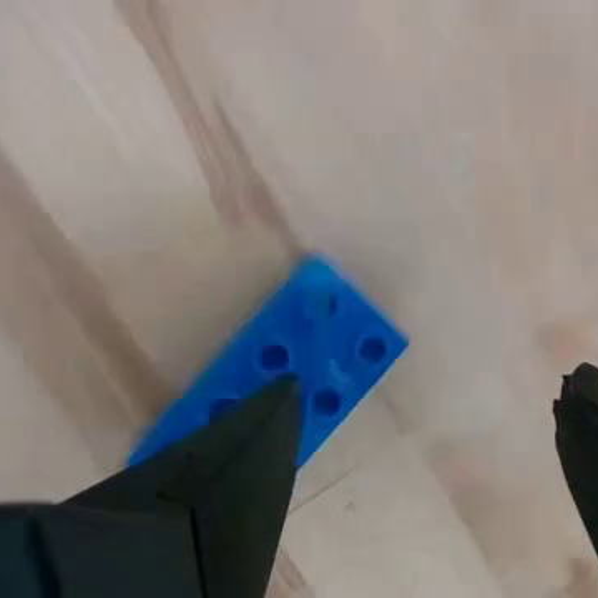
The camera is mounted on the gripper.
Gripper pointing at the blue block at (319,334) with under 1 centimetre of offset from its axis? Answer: No
